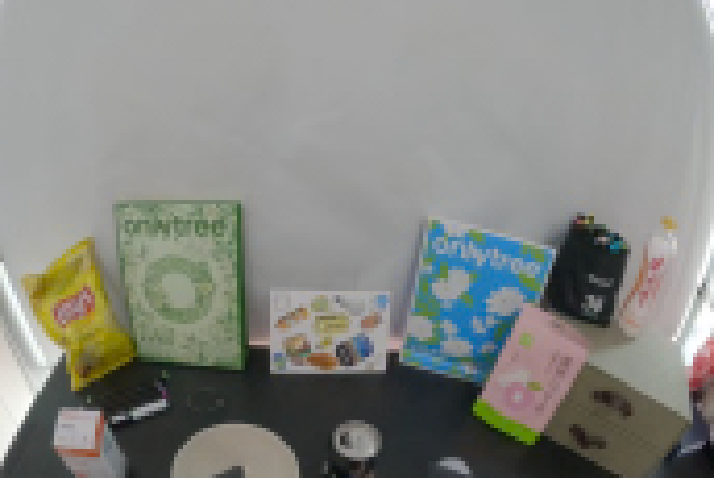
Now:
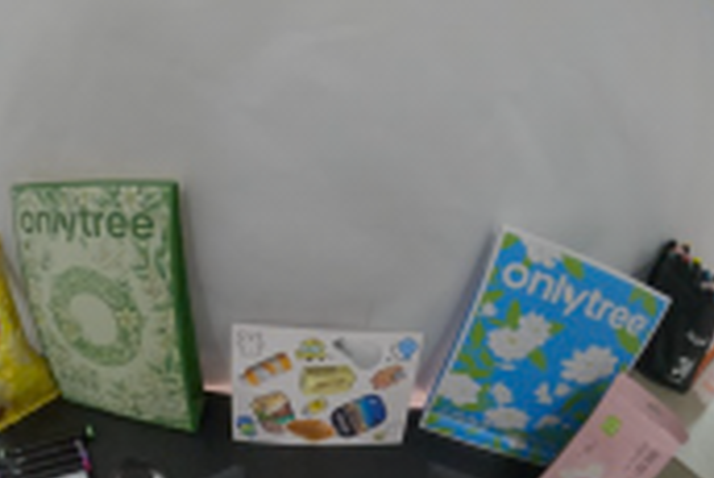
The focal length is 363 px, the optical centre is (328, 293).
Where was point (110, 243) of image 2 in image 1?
[195, 239]
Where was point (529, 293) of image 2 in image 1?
[451, 255]
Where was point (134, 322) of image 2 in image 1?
[209, 288]
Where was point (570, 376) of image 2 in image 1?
[493, 310]
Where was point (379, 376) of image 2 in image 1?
[366, 320]
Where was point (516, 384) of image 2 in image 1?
[457, 319]
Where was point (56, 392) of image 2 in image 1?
[133, 354]
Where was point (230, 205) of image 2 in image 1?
[270, 214]
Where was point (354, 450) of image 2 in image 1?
[353, 376]
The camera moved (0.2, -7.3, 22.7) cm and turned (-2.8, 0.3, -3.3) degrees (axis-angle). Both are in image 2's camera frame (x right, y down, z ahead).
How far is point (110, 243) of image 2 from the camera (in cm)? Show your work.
Match in image 1: (195, 239)
Lens distortion: too large to triangulate
Depth ≈ 28.4 cm
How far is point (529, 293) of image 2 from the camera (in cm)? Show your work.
Match in image 1: (451, 255)
Lens distortion: too large to triangulate
Depth ≈ 30.4 cm
